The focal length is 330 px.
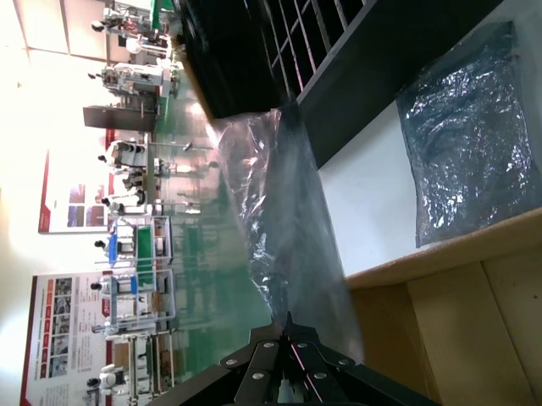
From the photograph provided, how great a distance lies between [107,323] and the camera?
5771mm

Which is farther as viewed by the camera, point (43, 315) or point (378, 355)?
point (43, 315)

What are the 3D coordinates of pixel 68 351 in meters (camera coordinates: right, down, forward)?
(-3.677, 2.755, 6.023)

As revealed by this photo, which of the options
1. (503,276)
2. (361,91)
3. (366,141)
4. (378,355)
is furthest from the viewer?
(366,141)

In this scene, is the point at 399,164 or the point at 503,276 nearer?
the point at 503,276

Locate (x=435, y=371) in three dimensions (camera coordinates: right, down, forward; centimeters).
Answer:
(22.1, 22.6, 43.5)

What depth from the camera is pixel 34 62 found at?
21.812 feet

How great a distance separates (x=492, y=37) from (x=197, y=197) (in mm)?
4664

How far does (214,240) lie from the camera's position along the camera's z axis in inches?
165.86

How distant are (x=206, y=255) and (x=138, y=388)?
2.964 m

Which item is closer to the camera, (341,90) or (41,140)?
(341,90)

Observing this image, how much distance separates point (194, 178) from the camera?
196.31 inches

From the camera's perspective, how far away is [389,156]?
51.6cm

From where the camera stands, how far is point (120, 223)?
627.3cm

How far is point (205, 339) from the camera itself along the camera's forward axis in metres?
4.488

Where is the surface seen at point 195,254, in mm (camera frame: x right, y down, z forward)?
(-1116, 803, 5050)

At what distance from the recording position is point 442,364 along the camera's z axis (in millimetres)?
427

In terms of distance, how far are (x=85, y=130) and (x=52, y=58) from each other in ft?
5.035

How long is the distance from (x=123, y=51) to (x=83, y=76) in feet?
3.451

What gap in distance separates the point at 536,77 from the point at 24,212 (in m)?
7.863

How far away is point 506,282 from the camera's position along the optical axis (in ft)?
1.187

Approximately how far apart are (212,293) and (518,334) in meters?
4.201

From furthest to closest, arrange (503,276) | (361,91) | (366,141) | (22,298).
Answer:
(22,298), (366,141), (361,91), (503,276)
